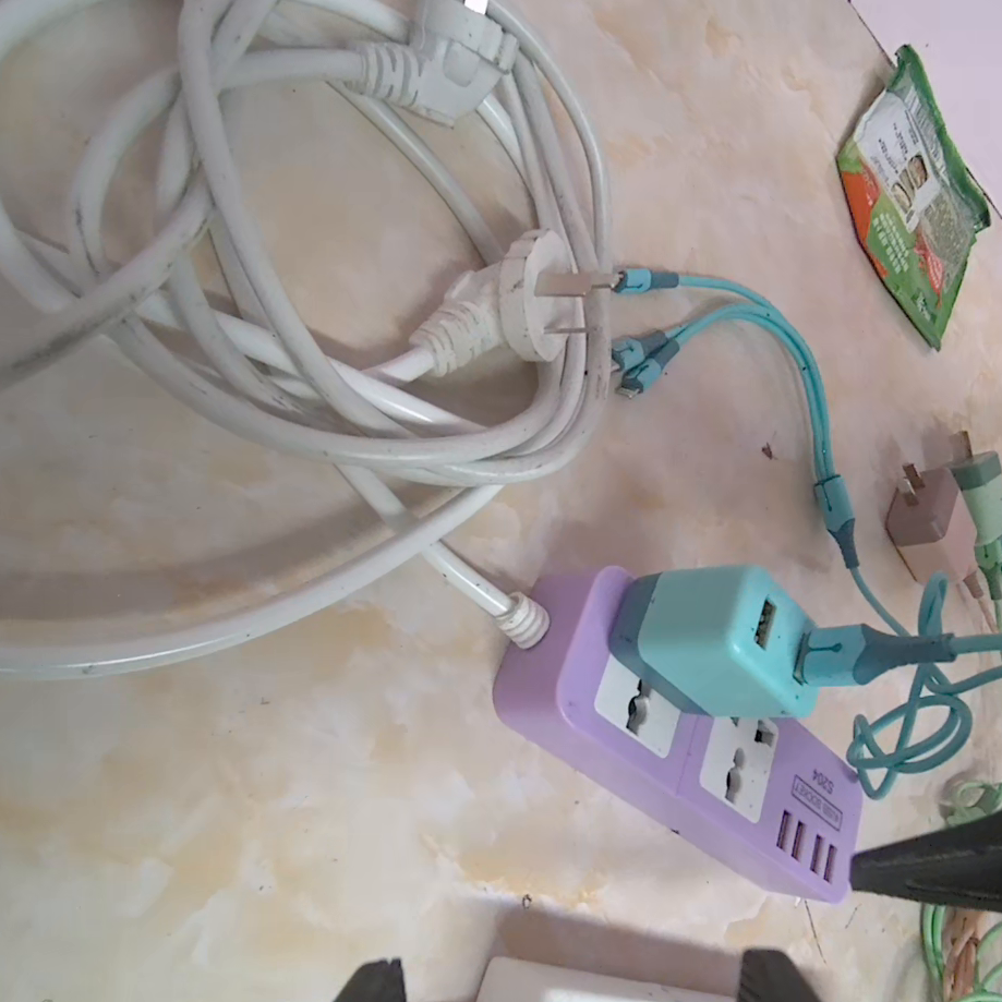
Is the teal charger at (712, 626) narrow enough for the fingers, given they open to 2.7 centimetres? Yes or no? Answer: No
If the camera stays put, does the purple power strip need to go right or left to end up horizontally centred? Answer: Left
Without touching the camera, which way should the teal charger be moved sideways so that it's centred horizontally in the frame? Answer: Left
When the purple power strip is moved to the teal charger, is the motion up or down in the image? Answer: Up
